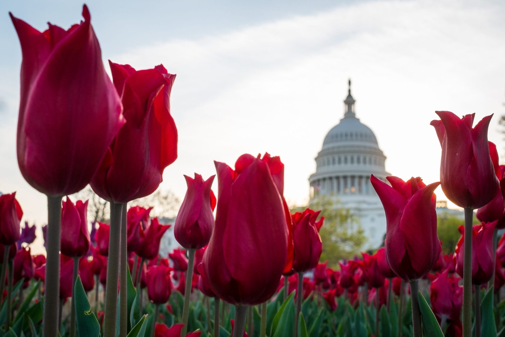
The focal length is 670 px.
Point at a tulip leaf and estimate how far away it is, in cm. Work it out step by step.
Location: (26, 301)
Edges: (14, 321), (39, 281)
Apparent size = √((39 − 14)² + (321 − 281)²) = 47 px
Real size ≈ 6.8 cm
Distance from the camera = focal length × real size / apparent size = 670 × 6.8 / 47 = 96.9 cm
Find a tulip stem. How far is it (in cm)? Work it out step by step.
Location: (9, 292)
Edges: (7, 330), (10, 259)
Apparent size = √((10 − 7)² + (330 − 259)²) = 71 px
Real size ≈ 9.3 cm
Distance from the camera = focal length × real size / apparent size = 670 × 9.3 / 71 = 87.8 cm
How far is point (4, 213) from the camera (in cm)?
79.2
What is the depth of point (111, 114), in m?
0.502
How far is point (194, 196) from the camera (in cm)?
65.9
